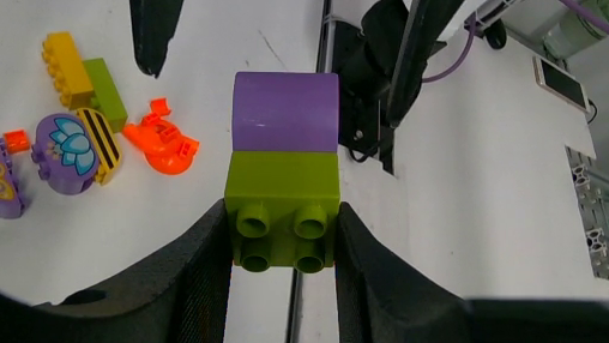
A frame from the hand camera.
Input: In pixel coordinates where y counts downward from the top row, which of the purple brick seen at (285, 114) or the olive-green brick seen at (283, 212) has the larger y value? Answer in JSON.
Output: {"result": "the olive-green brick"}
Input: Rejecting the object shown higher in the frame, which of the purple brick seen at (285, 114) or the olive-green brick seen at (283, 212) would be chosen? Answer in JSON.
Output: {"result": "the olive-green brick"}
